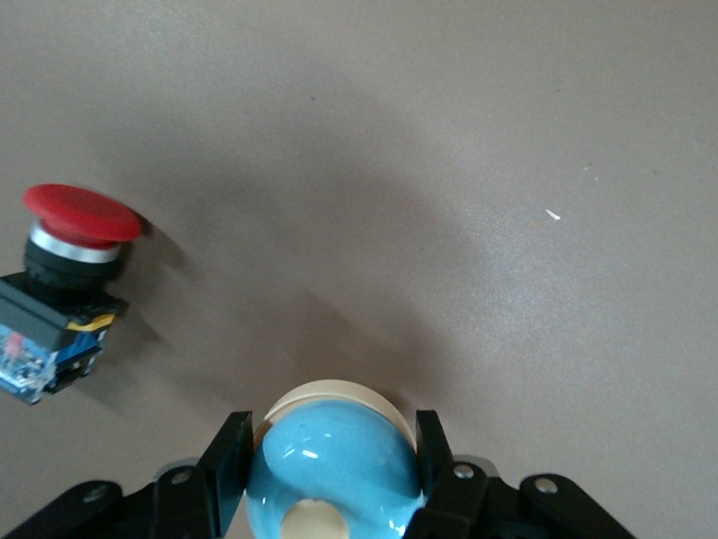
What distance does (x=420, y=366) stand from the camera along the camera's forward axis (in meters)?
0.178

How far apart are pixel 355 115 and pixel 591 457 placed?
0.554 feet

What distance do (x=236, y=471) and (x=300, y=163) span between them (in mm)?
112

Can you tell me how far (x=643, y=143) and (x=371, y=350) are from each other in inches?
5.17

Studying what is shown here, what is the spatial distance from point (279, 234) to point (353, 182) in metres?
0.036

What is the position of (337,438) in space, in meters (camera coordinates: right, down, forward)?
(-0.008, 0.052, 0.135)

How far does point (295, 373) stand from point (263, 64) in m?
0.125

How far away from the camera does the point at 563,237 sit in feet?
0.552

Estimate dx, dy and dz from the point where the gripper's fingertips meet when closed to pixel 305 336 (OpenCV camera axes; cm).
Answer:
(-1.2, -3.3, 1.6)

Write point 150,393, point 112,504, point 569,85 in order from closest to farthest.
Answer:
point 112,504, point 569,85, point 150,393

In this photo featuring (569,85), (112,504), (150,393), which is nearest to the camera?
(112,504)

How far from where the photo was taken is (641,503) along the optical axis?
0.178 meters

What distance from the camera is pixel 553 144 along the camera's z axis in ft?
0.540

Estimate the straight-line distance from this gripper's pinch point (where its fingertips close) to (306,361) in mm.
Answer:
31

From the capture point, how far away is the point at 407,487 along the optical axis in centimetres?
13.4

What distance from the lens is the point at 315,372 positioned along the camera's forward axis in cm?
18.2

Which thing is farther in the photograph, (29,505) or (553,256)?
(29,505)

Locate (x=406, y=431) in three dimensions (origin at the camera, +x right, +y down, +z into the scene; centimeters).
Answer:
(1.6, 5.8, 15.6)

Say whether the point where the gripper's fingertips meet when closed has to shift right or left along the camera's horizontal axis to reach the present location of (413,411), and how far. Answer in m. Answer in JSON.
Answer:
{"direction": "right", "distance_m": 0.032}

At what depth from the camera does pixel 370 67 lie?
0.166 m

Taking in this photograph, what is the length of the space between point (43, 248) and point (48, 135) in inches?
2.24

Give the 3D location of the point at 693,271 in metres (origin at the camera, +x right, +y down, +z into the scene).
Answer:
(0.128, 0.000, 0.166)

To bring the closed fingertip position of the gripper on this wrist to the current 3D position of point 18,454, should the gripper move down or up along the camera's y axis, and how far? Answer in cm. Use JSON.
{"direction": "down", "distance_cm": 2.3}

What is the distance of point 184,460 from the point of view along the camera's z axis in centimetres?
17.7

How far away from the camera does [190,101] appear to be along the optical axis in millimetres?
172

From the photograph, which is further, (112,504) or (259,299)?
(259,299)
